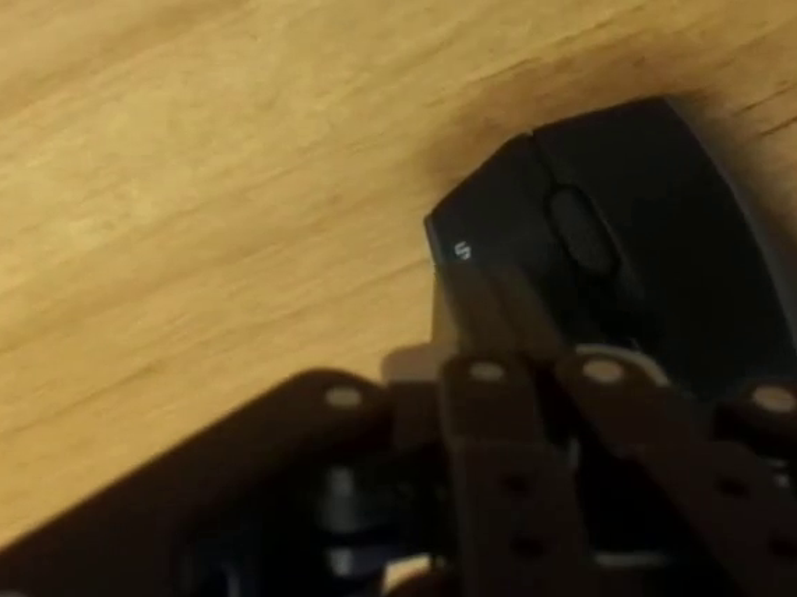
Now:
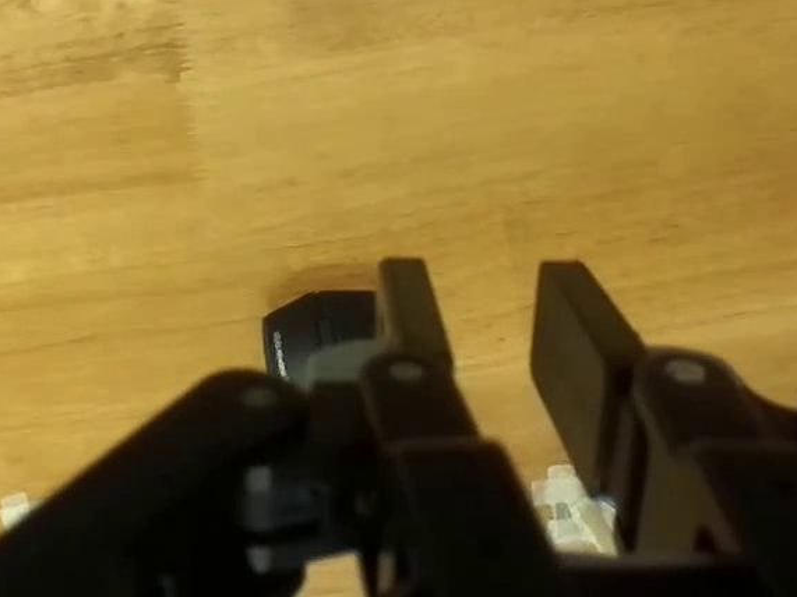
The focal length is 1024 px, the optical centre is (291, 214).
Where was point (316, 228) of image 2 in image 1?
[527, 20]
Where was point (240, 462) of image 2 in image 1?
on the gripper
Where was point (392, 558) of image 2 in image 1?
on the gripper
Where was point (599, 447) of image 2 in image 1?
on the gripper
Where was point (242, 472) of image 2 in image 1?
on the gripper
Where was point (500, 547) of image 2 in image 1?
on the gripper
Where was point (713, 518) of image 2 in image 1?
on the gripper
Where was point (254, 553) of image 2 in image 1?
on the gripper
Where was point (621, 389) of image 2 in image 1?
on the gripper
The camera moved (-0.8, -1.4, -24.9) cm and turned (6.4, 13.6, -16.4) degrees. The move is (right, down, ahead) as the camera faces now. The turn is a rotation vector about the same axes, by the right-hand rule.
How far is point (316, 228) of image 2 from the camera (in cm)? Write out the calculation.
In image 1: (527, 20)
Lens distortion: small
Without the rotation = (527, 20) rotated by (-6.4, -13.6, 16.4) degrees = (309, 177)
Parallax in y = 177 - 228 = -51 px
Pixels from centre = 177 - 214 = -37 px
Depth = (focal length · move down - pixels from centre · move ahead) / parallax = (1024 · (-1.4) - (-37) · (-24.9)) / (-51) = (-1433.6 - 921.3) / (-51) = -2354.9 / (-51) = 46.2 cm
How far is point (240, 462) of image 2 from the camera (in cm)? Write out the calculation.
In image 1: it moves with the camera, so can't triangulate
Depth by eye ≈ 10.9 cm
